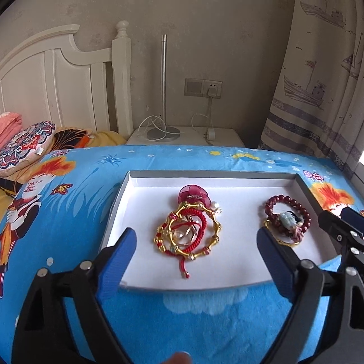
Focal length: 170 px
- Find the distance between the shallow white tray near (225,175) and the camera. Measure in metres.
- 0.264 metres
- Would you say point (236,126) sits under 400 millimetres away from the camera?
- no
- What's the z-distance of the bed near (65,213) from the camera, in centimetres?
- 22.4 centimetres
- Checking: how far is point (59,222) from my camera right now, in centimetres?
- 20.9 centimetres
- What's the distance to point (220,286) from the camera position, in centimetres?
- 15.4 centimetres
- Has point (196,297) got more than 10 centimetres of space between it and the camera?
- yes
